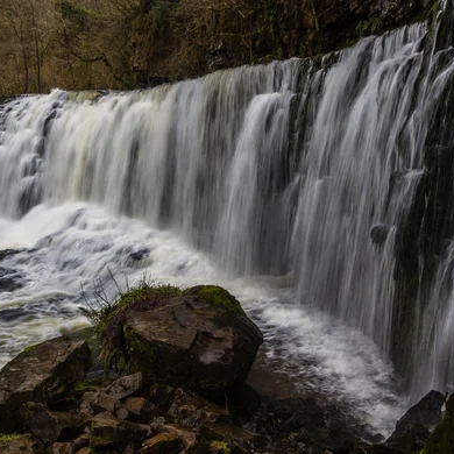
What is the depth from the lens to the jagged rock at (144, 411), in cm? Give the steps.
Edges: (126, 410), (161, 410)
Physical size across the line of sight ~ 27.8 cm
Apparent size = 161 - 126 = 35 px
Focal length ~ 470 px
Distance = focal length * physical size / apparent size = 470 * 27.8 / 35 = 373.3 cm
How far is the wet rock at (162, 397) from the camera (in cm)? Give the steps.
Edges: (149, 396), (174, 396)
Physical size across the line of sight ~ 21.0 cm
Apparent size = 174 - 149 = 25 px
Distance = focal length * physical size / apparent size = 470 * 21.0 / 25 = 394.8 cm
